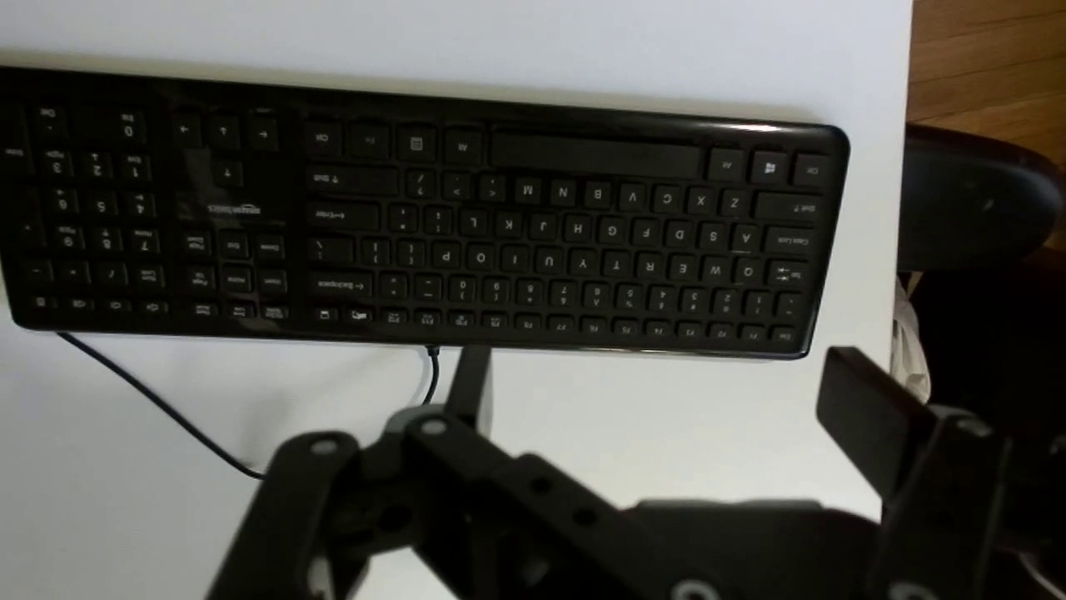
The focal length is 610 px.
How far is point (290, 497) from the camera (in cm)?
9.4
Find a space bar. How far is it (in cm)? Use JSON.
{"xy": [571, 155], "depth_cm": 32.2}
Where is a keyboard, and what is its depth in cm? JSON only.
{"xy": [227, 209], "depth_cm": 32.2}
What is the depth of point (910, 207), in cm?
41.7
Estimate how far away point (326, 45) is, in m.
0.313
